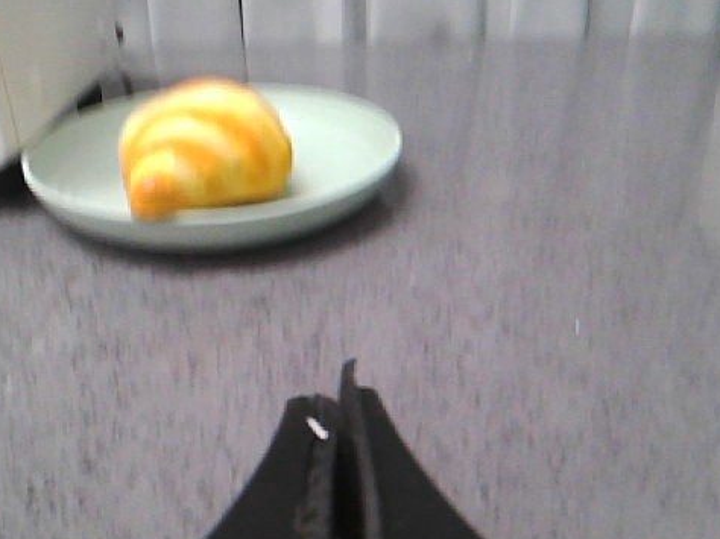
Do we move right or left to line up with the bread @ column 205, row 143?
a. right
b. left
b
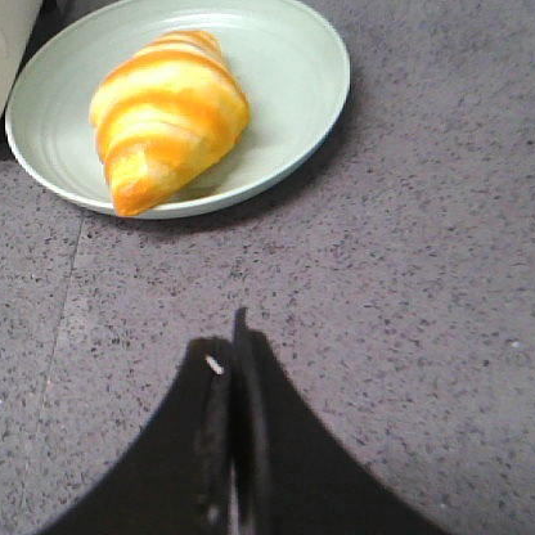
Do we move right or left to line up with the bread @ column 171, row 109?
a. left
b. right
a
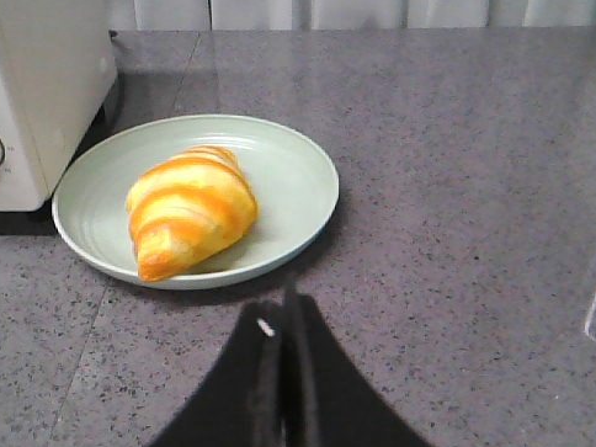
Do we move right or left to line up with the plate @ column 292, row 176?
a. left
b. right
b
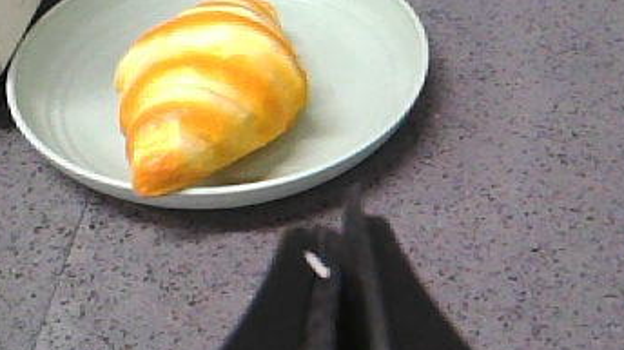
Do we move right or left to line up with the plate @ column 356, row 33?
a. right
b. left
a
